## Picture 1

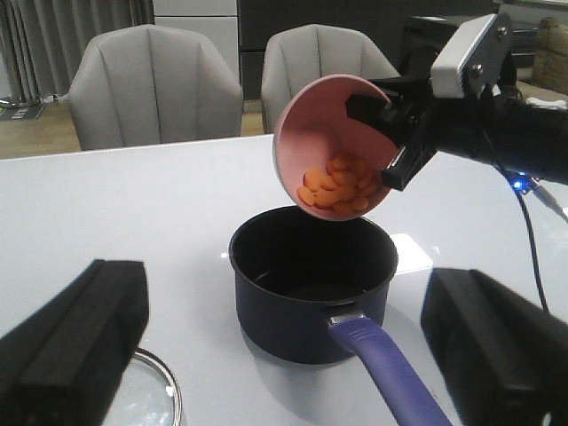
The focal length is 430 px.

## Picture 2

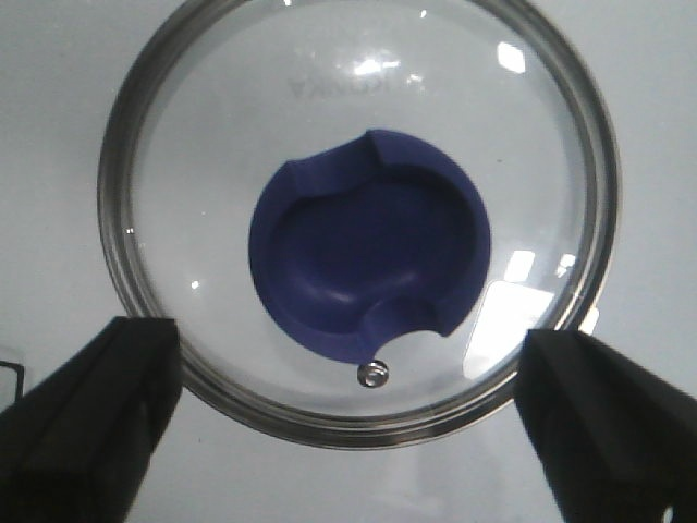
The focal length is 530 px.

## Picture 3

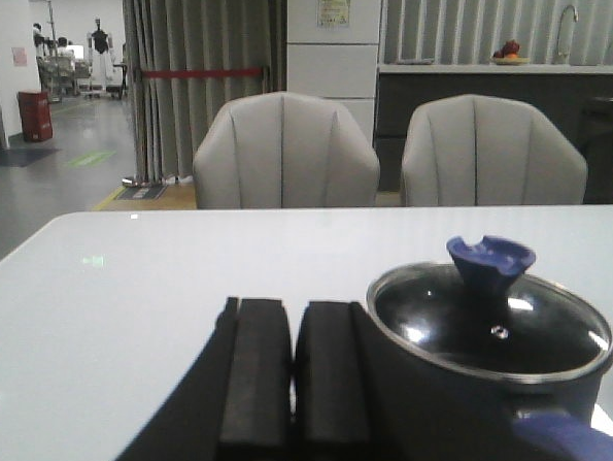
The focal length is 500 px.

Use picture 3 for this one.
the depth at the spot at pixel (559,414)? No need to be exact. approx. 29 centimeters
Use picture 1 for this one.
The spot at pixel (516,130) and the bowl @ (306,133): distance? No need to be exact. approx. 19 centimeters
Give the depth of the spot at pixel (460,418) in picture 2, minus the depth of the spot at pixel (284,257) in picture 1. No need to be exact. -34 centimeters
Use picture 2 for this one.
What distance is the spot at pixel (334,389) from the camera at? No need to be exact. approx. 20 centimeters
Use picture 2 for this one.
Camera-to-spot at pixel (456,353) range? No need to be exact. approx. 20 centimeters
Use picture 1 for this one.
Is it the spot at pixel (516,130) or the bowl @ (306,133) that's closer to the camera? the spot at pixel (516,130)
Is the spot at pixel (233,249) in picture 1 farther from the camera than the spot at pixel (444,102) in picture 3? nope
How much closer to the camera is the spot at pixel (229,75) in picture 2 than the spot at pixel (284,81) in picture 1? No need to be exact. 119 centimeters
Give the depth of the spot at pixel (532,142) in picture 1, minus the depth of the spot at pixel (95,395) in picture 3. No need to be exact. -10 centimeters
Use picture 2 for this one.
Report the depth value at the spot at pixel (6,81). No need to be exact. approx. 18 centimeters
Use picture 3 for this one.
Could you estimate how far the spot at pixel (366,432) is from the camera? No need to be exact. approx. 8 centimeters
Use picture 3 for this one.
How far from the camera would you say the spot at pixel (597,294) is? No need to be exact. approx. 62 centimeters
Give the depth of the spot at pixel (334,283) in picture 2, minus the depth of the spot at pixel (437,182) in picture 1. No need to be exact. -63 centimeters
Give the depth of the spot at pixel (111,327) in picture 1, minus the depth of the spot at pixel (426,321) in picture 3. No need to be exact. -27 centimeters
